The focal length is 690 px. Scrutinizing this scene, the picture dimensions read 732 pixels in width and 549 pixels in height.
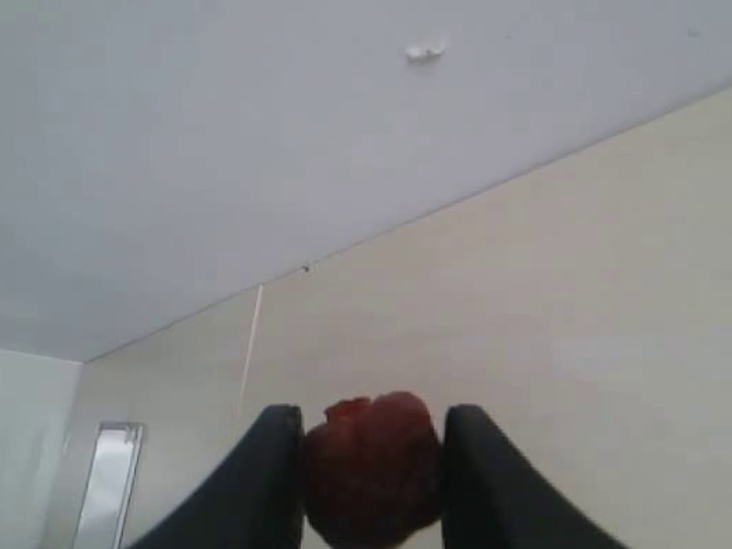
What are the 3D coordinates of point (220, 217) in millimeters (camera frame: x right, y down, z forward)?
(-122, -48, 579)

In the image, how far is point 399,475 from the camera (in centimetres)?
11.2

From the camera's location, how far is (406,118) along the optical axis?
391mm

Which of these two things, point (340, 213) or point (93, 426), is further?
point (93, 426)

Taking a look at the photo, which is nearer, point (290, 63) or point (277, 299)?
point (290, 63)

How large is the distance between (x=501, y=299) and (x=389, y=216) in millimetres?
147

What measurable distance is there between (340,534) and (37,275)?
2.743 feet

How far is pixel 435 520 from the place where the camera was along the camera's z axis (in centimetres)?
11.5

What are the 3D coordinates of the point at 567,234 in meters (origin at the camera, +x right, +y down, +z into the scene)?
(0.114, -0.023, 0.389)

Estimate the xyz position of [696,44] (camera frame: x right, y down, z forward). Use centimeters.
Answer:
(14.6, -10.2, 30.5)

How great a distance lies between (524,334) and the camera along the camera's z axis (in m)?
0.392

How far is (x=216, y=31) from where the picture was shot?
0.330 meters

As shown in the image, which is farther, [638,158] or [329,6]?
[638,158]

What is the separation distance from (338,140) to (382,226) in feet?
0.473

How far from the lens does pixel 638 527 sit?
30.1 centimetres

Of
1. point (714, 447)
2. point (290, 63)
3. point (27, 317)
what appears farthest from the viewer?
point (27, 317)

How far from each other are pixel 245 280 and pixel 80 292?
0.283 meters

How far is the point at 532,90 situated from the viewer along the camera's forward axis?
353 mm

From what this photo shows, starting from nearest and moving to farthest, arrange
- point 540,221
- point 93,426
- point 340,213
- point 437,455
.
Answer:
1. point 437,455
2. point 540,221
3. point 340,213
4. point 93,426

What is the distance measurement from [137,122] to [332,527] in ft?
1.213

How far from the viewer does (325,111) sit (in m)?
0.391

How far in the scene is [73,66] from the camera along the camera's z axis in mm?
372

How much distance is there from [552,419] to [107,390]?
1.214 m
